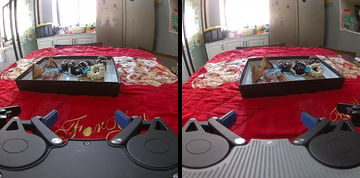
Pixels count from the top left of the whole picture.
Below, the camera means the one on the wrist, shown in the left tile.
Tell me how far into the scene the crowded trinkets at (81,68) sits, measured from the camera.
roughly 34.0 centimetres
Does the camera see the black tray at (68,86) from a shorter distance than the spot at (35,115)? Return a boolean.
false
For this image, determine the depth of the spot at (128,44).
roughly 135.3 centimetres
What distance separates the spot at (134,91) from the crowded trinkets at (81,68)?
roughly 18.5 centimetres
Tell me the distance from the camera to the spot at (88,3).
roughly 167.1 centimetres
